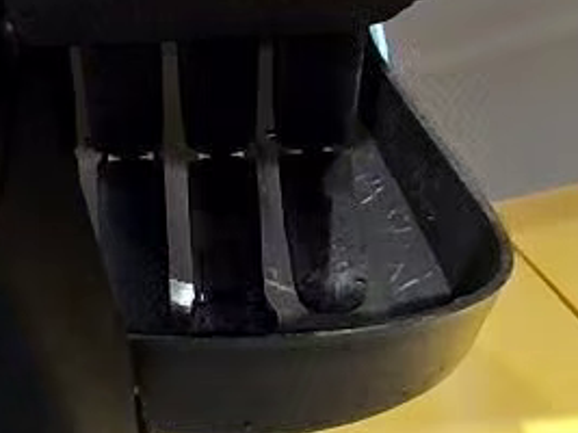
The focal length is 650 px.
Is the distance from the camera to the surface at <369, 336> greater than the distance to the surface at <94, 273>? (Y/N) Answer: Y.
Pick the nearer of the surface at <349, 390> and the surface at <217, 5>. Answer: surface at <217, 5>
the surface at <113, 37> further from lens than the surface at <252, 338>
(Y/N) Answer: N.
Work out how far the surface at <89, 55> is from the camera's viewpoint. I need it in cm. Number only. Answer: 12.8
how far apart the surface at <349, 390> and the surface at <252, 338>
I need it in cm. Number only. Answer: 2.0
